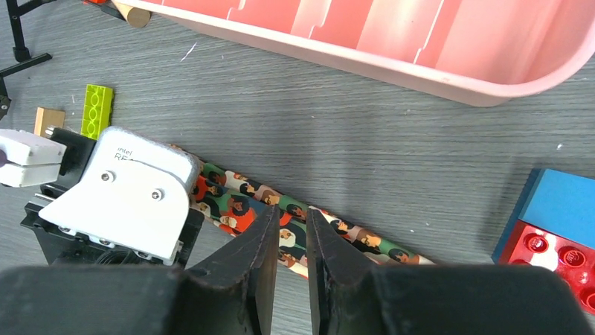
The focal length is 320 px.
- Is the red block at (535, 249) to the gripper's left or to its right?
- right
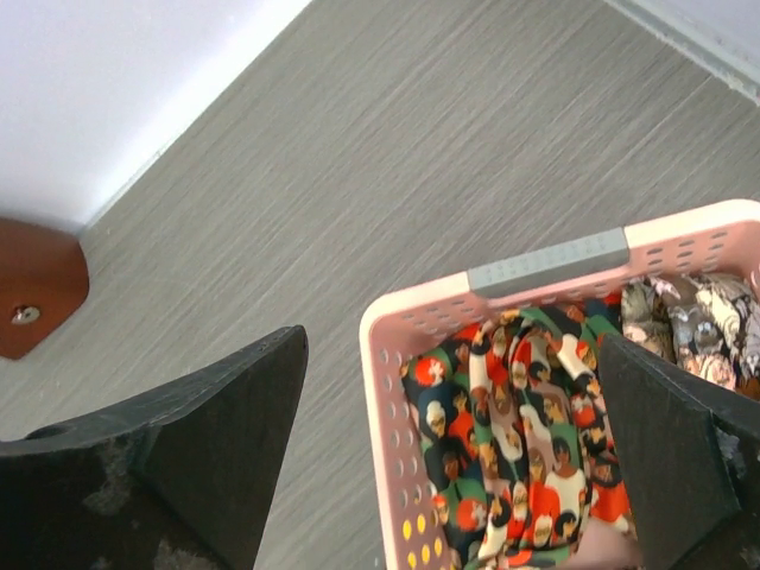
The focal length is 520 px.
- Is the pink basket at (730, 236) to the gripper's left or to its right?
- right
